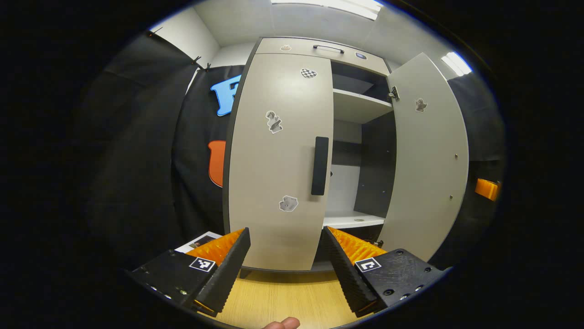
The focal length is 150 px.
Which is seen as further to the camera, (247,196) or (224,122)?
(224,122)

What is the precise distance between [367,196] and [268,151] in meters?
0.478

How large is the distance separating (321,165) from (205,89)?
36.05 inches

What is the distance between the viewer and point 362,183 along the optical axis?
60.8 cm

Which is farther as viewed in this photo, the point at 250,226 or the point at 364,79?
the point at 364,79

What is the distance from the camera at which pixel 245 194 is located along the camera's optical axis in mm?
330

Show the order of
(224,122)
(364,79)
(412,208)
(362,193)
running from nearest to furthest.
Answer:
(412,208), (364,79), (362,193), (224,122)

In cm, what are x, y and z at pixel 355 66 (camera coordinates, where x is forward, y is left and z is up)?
(34.3, -21.8, 38.7)

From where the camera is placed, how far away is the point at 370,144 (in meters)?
0.554

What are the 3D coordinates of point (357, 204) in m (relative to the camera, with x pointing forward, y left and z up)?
(0.632, -0.319, -0.203)

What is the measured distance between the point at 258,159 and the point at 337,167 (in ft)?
1.376

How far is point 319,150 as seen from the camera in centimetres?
30.2

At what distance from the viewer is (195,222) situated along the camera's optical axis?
2.132 feet

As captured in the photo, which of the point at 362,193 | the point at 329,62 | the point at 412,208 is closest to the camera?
the point at 412,208

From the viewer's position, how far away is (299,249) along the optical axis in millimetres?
352

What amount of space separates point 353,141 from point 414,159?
13.99 inches

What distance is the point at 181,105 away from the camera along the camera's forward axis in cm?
61.1

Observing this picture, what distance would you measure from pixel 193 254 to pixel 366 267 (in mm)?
118

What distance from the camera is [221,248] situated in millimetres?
91

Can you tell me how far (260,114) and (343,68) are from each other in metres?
0.361

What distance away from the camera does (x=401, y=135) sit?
0.344 meters

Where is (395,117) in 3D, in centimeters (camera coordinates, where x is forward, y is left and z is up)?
(35.9, -34.2, 18.4)

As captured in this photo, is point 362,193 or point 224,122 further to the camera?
point 224,122
